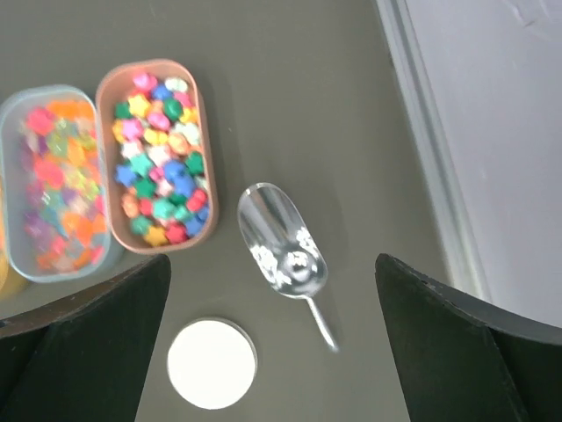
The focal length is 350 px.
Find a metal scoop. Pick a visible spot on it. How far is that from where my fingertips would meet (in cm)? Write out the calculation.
Where the fingertips would meet: pixel (272, 260), depth ≈ 14.9 cm
Metal scoop: pixel (276, 235), depth ≈ 34.0 cm
Forward = object depth - fingertip depth = 34.0 - 14.9 = 19.1 cm
Right of the fingertips ≈ -0.1 cm
Down from the fingertips ≈ 0.1 cm
Straight-line distance = √(forward² + right² + down²) = √(19.1² + (-0.1)² + 0.1²) = 19.1 cm
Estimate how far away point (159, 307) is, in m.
0.13
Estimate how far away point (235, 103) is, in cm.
38.0
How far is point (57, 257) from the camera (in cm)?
34.8
